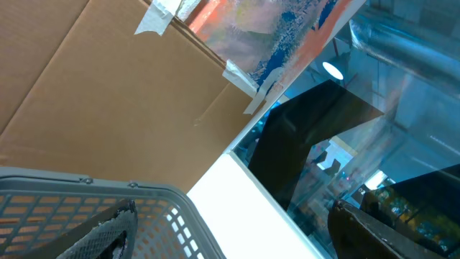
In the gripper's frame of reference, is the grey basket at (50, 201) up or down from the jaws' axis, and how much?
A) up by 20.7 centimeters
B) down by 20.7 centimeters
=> B
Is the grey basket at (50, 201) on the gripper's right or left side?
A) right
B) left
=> B
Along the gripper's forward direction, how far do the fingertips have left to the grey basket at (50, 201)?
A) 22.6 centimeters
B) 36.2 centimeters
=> A
